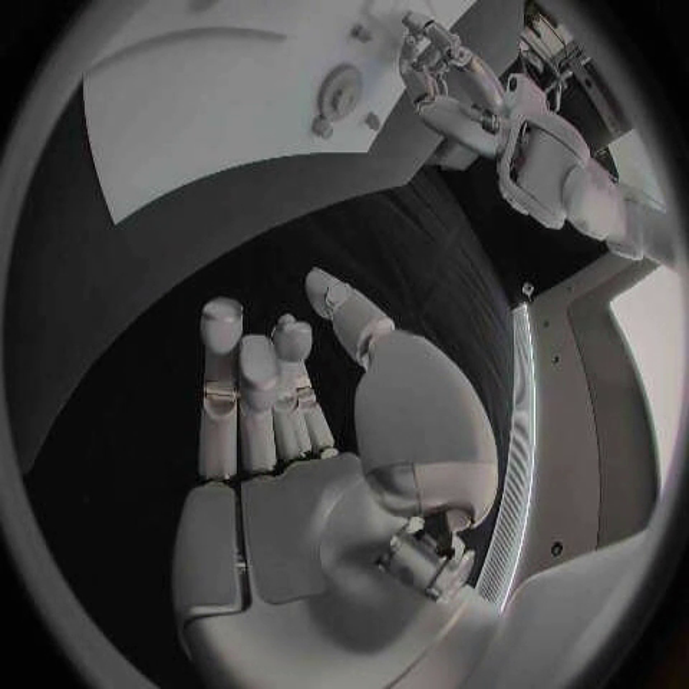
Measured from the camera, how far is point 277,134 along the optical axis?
160 millimetres

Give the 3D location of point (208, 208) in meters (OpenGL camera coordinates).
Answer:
(-0.150, 0.127, -0.175)

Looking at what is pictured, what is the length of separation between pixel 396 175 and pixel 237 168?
57.7 centimetres

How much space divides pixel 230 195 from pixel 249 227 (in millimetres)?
79

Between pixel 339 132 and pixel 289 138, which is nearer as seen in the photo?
pixel 289 138

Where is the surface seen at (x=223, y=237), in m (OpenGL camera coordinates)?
(-0.165, 0.124, -0.235)

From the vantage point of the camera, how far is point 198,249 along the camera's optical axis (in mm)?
209

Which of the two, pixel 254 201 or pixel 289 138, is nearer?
pixel 289 138

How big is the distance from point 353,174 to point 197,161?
1.125 feet

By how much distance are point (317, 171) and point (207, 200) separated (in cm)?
19.0

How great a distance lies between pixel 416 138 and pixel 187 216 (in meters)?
0.57

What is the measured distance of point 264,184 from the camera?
0.22m

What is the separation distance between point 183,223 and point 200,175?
53 millimetres

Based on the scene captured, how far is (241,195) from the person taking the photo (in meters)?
0.20

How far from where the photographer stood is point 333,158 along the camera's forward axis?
0.27m

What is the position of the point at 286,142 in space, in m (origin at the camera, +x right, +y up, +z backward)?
(-0.061, 0.193, -0.179)

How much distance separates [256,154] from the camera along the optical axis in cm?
16.3

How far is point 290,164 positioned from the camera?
220mm

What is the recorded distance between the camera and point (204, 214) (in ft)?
0.58

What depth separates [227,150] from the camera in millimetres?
133
